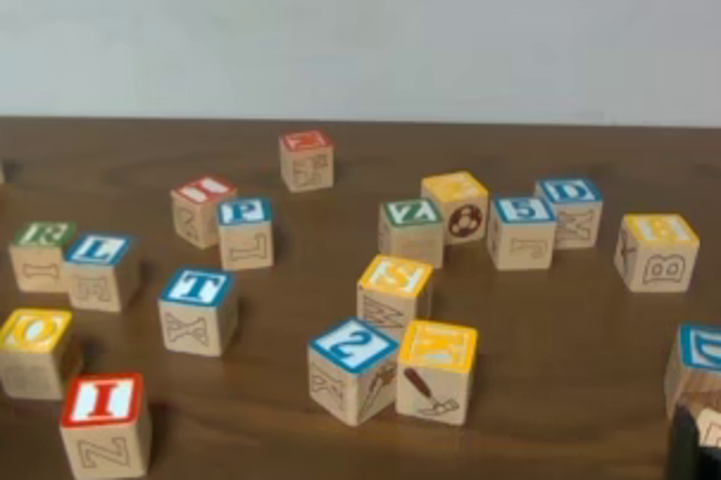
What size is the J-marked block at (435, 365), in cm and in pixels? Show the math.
Real size: about 4.0 cm
Edge pixels: (428, 418), (442, 324)
Size in the image = sqrt((442 - 428)^2 + (418 - 324)^2) = 95 px
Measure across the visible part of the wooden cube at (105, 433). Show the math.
Real size: about 4.0 cm
Edge pixels: (102, 377), (109, 479)
Size in the image = sqrt((109 - 102)^2 + (479 - 377)^2) = 102 px
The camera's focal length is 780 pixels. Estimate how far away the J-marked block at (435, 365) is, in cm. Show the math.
Depth = focal length * real size / size in the image = 780 * 4.0 / 95 = 32.8 cm
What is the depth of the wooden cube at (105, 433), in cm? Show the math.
Depth = focal length * real size / size in the image = 780 * 4.0 / 102 = 30.6 cm
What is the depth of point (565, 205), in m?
0.419
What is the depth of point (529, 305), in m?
0.396
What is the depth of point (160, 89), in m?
0.632
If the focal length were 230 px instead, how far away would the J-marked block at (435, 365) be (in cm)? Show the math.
Depth = focal length * real size / size in the image = 230 * 4.0 / 95 = 9.7 cm
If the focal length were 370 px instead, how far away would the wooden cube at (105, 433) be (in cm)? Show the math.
Depth = focal length * real size / size in the image = 370 * 4.0 / 102 = 14.5 cm
